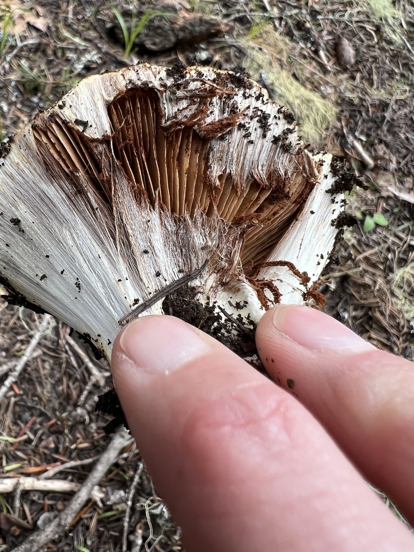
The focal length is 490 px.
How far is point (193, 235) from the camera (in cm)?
14.4
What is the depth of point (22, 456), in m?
0.202
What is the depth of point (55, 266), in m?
0.138
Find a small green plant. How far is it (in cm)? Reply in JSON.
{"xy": [134, 27], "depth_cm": 25.7}
